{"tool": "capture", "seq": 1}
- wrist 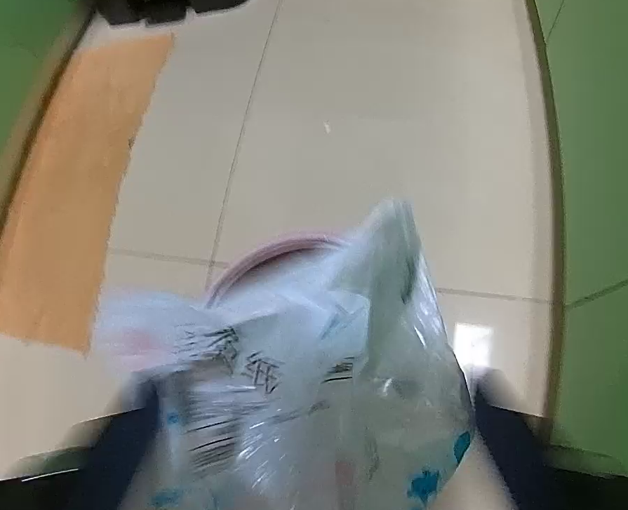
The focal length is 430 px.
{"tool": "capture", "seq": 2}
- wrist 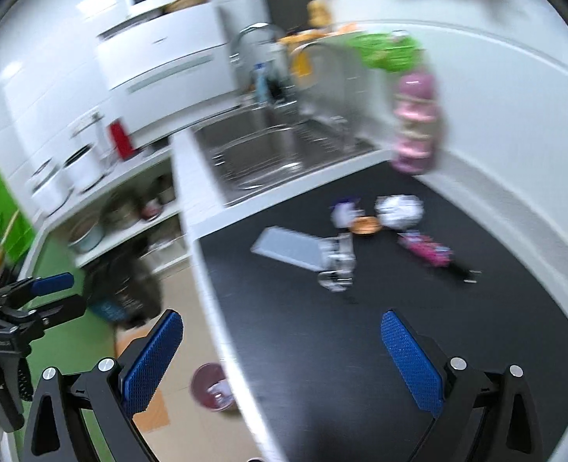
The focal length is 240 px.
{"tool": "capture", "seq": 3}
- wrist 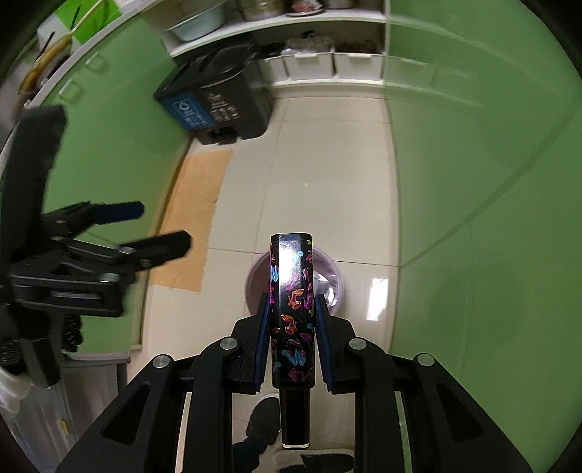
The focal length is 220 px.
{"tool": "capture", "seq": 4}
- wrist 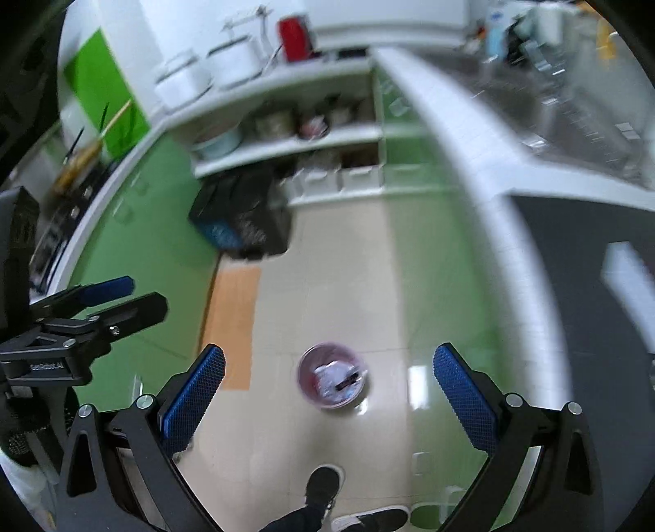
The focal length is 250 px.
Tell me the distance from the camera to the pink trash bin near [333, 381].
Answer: 84.1 centimeters
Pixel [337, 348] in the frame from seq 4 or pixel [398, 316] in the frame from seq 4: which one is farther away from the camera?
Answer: Pixel [398, 316] in the frame from seq 4
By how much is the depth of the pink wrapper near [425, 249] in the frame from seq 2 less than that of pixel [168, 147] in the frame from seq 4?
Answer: 54.6 centimeters
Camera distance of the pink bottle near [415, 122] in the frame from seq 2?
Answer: 37.3 centimeters
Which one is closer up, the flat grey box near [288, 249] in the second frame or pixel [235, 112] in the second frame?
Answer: The flat grey box near [288, 249] in the second frame
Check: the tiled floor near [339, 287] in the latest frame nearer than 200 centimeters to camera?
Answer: Yes
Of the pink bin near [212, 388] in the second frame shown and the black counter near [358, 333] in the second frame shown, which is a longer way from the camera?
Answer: The pink bin
